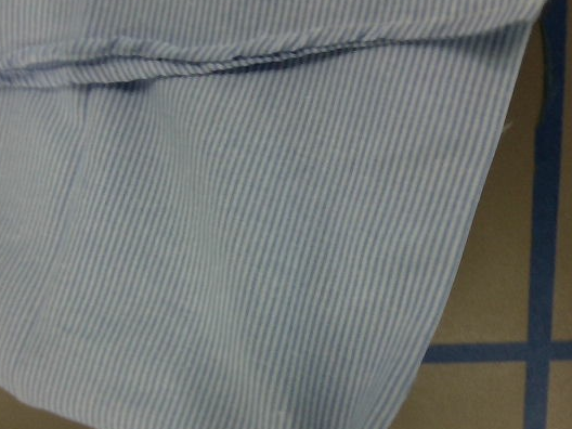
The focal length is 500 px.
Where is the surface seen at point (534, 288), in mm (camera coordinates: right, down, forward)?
(106, 32, 210)

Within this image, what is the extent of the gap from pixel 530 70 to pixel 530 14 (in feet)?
0.095

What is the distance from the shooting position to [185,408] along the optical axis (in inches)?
7.58

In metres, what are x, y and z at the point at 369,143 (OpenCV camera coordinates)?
(0.030, -0.025, 0.178)

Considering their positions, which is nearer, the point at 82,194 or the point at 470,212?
the point at 470,212

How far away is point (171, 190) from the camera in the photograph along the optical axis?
19.9 centimetres

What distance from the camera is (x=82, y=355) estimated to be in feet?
0.664

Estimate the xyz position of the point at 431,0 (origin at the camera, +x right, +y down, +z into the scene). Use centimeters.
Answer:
(5.0, -7.4, 17.2)

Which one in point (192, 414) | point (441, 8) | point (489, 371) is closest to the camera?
point (441, 8)

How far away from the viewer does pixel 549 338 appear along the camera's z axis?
215 mm

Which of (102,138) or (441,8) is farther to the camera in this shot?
(102,138)

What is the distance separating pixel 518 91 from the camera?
191 mm

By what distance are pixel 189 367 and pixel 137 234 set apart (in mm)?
56

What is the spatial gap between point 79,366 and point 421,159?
0.509ft

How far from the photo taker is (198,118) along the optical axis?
18.9 cm

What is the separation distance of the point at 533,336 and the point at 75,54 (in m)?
0.223

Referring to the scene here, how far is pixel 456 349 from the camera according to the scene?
222 mm

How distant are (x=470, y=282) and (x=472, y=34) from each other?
10.2cm

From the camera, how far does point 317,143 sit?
183 mm

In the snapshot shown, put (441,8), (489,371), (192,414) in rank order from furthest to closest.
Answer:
(489,371) → (192,414) → (441,8)

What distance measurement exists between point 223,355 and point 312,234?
58 millimetres

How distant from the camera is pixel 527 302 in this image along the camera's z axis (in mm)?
212
